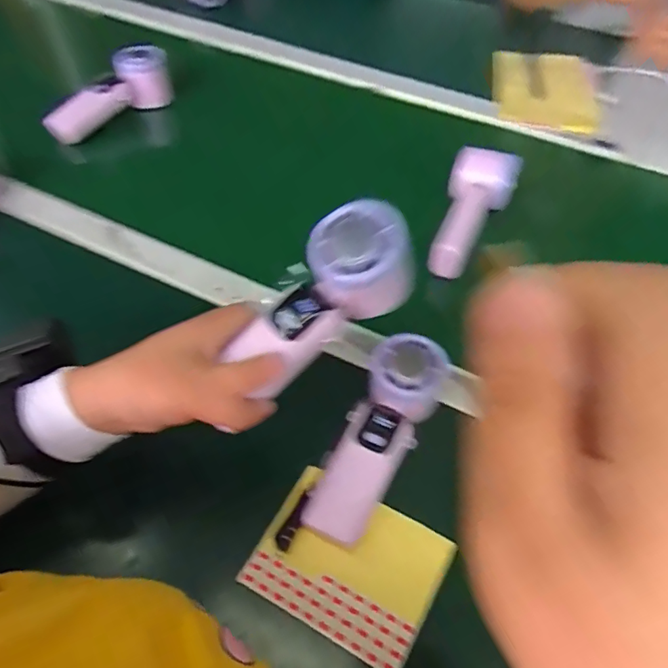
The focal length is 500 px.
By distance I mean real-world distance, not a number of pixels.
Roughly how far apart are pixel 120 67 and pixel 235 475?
54.4cm

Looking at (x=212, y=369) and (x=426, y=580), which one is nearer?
(x=212, y=369)

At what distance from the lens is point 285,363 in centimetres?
30.4

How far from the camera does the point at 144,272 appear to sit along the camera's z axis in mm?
523

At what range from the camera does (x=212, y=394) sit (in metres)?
0.291

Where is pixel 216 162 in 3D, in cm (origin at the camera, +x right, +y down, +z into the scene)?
(-17.5, -24.7, 77.4)

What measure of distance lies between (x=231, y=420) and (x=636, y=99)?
0.715m

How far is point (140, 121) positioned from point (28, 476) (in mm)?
553

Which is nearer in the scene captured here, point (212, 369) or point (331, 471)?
point (212, 369)

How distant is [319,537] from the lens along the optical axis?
0.344 metres

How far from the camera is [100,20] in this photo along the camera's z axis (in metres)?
1.002

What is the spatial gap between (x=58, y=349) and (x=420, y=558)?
0.281 m

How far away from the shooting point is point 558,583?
0.101 metres

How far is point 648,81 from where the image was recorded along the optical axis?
72.3cm

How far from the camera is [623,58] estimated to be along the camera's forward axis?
0.772 metres

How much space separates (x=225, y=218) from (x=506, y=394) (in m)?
0.810

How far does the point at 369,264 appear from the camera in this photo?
1.001 feet

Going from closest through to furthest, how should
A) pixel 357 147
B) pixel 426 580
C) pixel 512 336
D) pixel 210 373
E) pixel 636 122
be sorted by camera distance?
pixel 512 336 < pixel 210 373 < pixel 426 580 < pixel 636 122 < pixel 357 147

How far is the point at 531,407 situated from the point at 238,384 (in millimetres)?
217

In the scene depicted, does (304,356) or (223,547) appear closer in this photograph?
(304,356)

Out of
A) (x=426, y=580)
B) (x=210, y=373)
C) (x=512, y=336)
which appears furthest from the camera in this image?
(x=426, y=580)

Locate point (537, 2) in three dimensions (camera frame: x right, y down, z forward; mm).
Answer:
(340, -546, 916)

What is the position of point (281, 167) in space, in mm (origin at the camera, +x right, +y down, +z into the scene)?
(-82, -251, 811)
